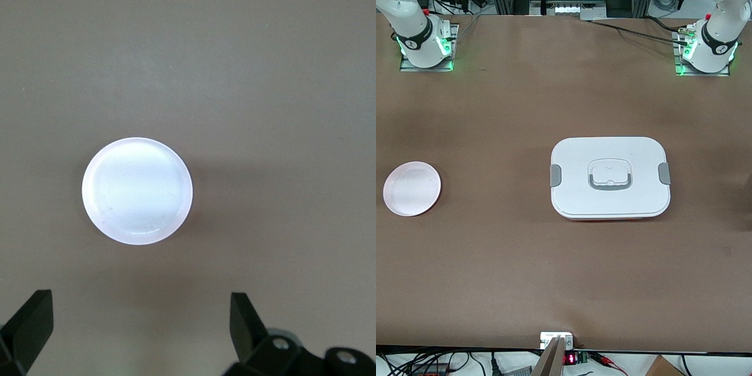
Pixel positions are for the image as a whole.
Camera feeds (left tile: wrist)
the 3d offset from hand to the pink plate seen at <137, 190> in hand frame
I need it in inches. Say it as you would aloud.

one inch to the left, one inch up, fourteen inches forward

